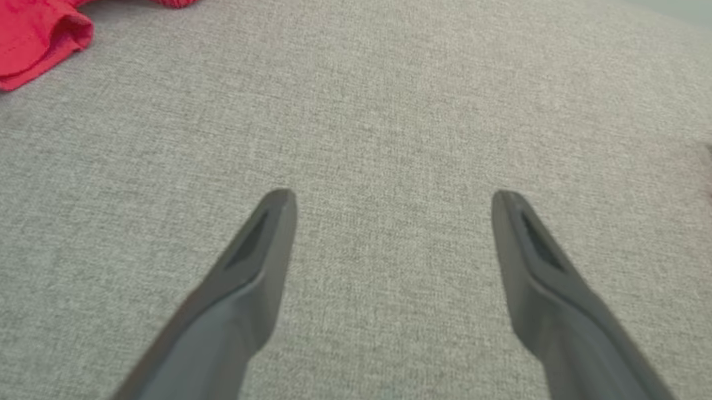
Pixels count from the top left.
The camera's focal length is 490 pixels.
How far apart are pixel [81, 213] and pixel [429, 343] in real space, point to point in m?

Somewhere around 0.116 metres.

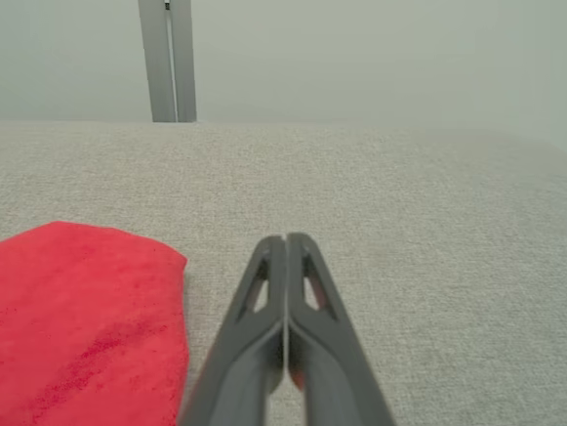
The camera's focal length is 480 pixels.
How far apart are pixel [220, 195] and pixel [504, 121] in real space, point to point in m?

Somewhere around 0.620 metres.

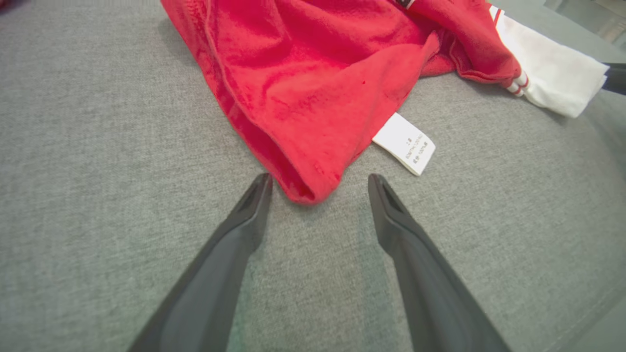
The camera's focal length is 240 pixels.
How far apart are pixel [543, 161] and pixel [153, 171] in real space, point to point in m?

Somewhere around 0.212 metres.

